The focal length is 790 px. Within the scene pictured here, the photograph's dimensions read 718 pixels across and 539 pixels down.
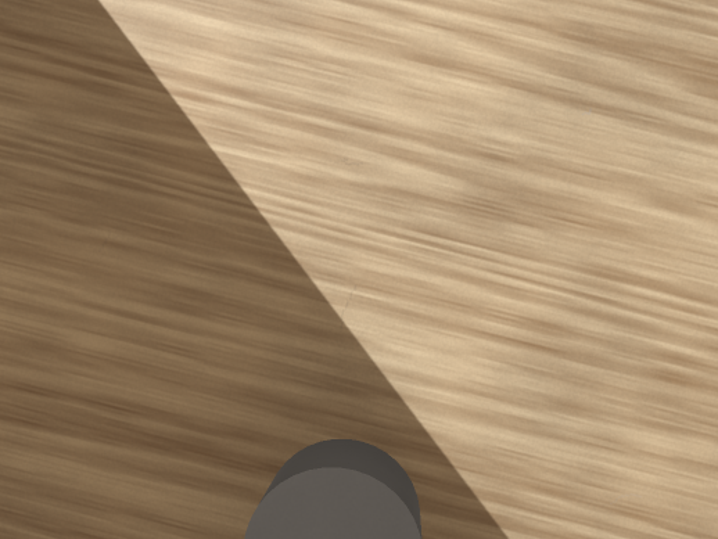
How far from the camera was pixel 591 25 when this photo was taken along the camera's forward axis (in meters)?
0.221

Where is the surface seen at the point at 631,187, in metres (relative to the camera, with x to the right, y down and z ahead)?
(0.076, -0.023, 0.221)

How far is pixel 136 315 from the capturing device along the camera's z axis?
0.229 meters

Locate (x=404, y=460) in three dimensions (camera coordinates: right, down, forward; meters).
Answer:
(0.013, 0.055, 0.225)

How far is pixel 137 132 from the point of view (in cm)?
22.8

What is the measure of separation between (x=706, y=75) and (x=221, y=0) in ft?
0.449

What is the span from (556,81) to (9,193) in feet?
0.521

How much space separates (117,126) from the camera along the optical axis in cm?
22.9

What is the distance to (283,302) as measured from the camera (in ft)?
0.744

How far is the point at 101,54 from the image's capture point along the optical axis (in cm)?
22.9

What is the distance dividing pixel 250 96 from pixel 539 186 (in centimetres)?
8.6

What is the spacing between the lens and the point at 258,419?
0.227m

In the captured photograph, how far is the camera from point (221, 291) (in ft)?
0.747

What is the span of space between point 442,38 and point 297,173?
0.056 m

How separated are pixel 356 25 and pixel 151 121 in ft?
0.210

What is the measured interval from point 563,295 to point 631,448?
0.047 metres

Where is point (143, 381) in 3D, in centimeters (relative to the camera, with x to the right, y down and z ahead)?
(-6.2, 3.2, 22.9)

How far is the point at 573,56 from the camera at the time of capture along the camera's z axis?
22.1 cm
